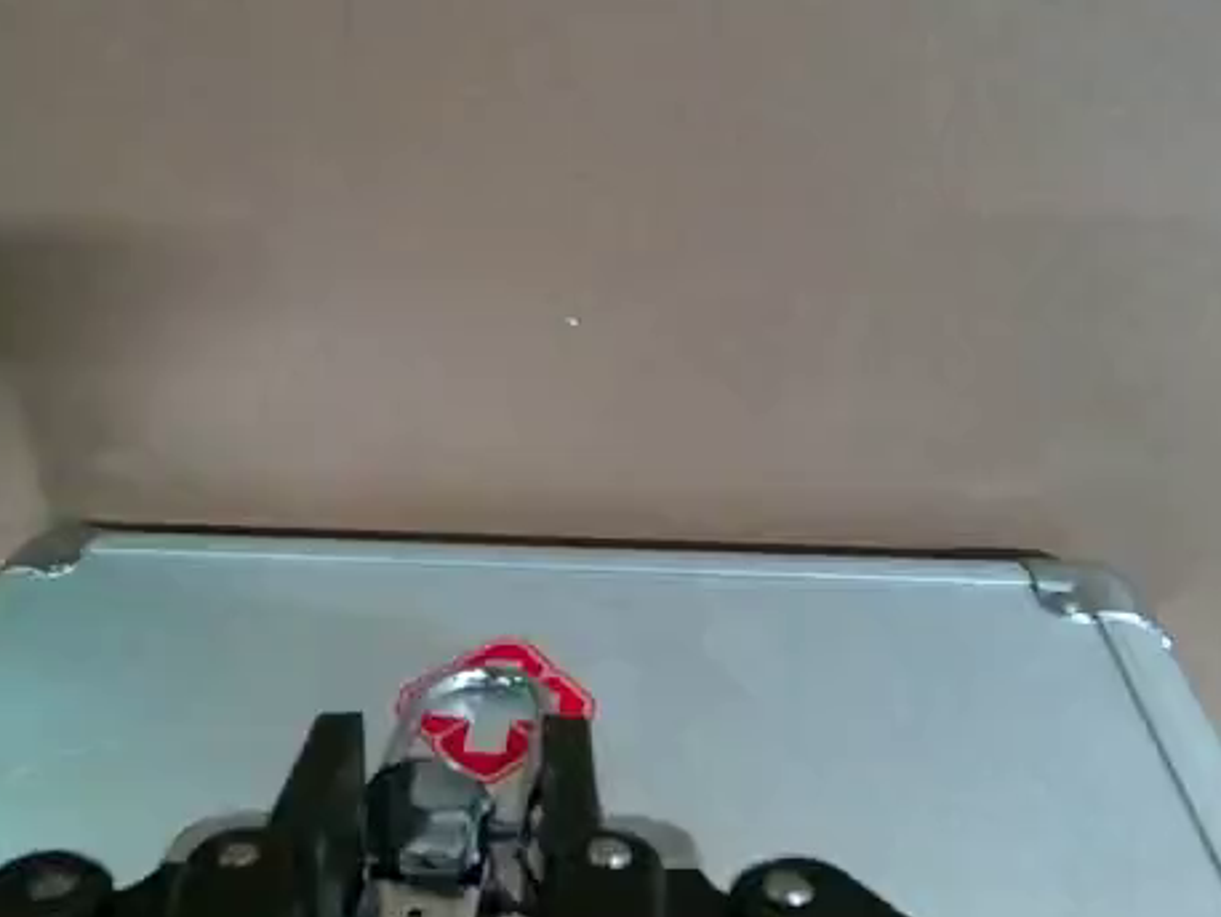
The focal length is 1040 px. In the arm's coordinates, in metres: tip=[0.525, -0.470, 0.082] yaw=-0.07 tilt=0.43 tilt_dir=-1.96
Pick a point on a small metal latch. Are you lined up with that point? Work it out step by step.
Small metal latch: at (446, 795)
Where the gripper would land: (467, 729)
Offset right in the image ≈ 0.001 m
Offset up in the image ≈ 0.009 m, after correcting for the viewing angle (in raw pixels, the point is below the landing spot)
Image right, in the arm's axes = (cos(yaw), sin(yaw)) = (cos(-0.07), sin(-0.07)) = (0.998, -0.070)
Image up, in the arm's axes = (-sin(yaw), cos(yaw)) = (0.070, 0.998)
Move = offset right * image right + offset up * image up = 0.001 * (0.998, -0.070) + 0.009 * (0.070, 0.998) = (0.002, 0.009) m
Target = tip + move = (0.525, -0.470) + (0.002, 0.009) = (0.527, -0.461) m
Distance to move = sqrt(0.002^2 + 0.009^2) = 0.009 m
Lined up (within 0.02 m)? 0.009 < 0.02, so yes
